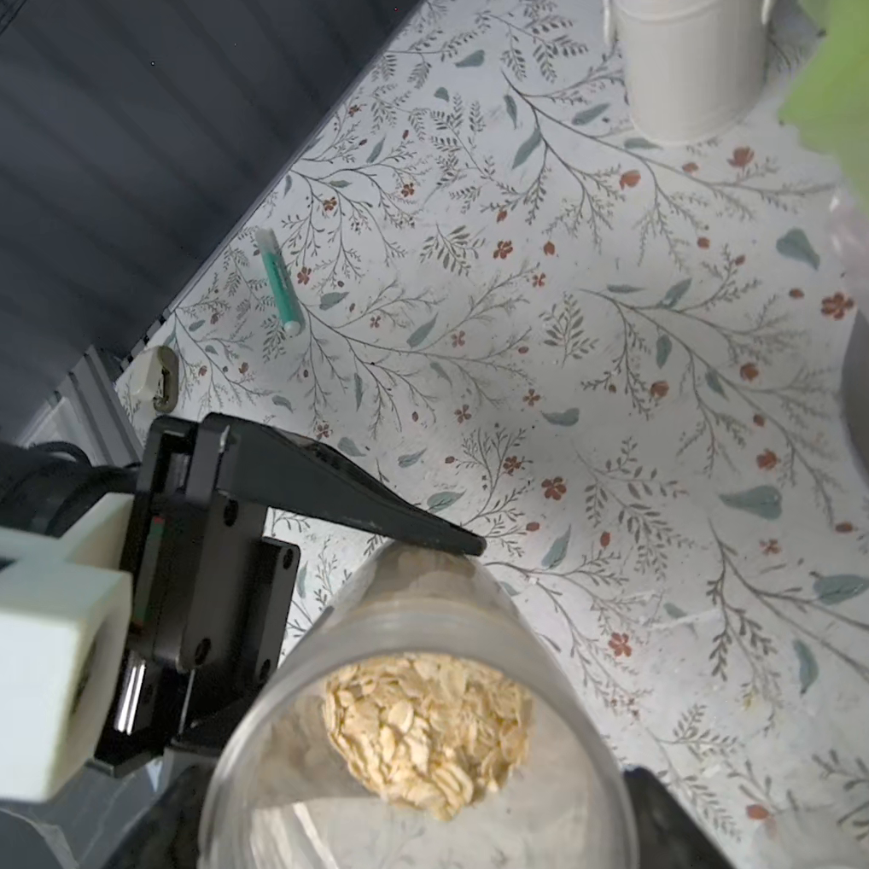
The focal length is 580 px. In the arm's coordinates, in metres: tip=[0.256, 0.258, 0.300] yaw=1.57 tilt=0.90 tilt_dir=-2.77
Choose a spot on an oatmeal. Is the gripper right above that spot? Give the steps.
Oatmeal: at (430, 737)
Spot straight below the gripper: (511, 775)
Offset right in the image ≈ -0.019 m
Offset up in the image ≈ 0.007 m
Image right, in the arm's axes = (cos(yaw), sin(yaw)) = (cos(1.57), sin(1.57)) = (0.001, 1.000)
Image up, in the arm's axes = (-sin(yaw), cos(yaw)) = (-1.000, 0.001)
Move = offset right × image right + offset up × image up = -0.019 × (0.001, 1.000) + 0.007 × (-1.000, 0.001) = (-0.007, -0.019) m
Target = tip + move = (0.256, 0.258) + (-0.007, -0.019) = (0.249, 0.239) m
Distance to move = √((-0.007)² + (-0.019)²) = 0.02025 m
Lined up (within 0.02 m)? 0.02025 ≥ 0.02, so no
